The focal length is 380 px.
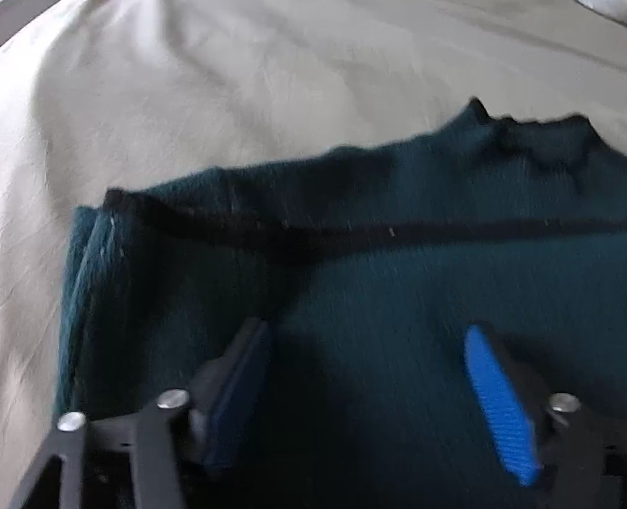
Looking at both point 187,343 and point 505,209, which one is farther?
point 505,209

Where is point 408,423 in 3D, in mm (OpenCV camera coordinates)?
(29, 56, 113)

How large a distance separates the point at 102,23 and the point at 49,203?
0.879 feet

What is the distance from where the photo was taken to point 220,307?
13.5cm

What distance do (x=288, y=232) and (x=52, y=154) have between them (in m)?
0.150

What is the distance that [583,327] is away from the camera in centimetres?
13.1

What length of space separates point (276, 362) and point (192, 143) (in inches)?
4.84

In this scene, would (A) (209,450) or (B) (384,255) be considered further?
(B) (384,255)

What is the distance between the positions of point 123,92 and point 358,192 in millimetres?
174

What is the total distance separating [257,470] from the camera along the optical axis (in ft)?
0.342

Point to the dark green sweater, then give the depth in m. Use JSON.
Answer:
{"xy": [429, 270], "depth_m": 0.147}

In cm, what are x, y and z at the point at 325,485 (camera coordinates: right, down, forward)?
(0.1, 7.3, 10.3)

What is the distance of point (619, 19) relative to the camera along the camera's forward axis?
59.1cm

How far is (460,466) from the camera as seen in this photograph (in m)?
0.103

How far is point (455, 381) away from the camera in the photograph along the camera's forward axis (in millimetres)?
120

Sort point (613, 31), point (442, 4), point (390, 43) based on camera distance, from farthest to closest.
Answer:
point (613, 31), point (442, 4), point (390, 43)

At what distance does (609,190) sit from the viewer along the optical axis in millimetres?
180

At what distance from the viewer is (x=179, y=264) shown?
0.142 m
